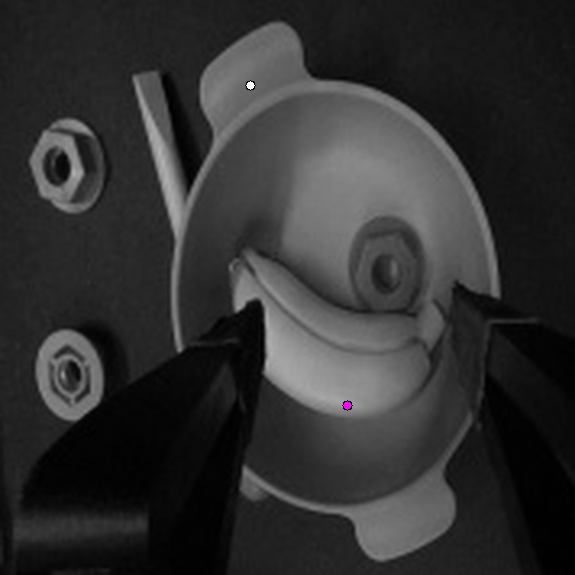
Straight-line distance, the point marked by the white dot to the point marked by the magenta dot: 11.1 cm.
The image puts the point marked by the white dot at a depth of 21.8 cm.
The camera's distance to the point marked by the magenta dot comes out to 21.6 cm.
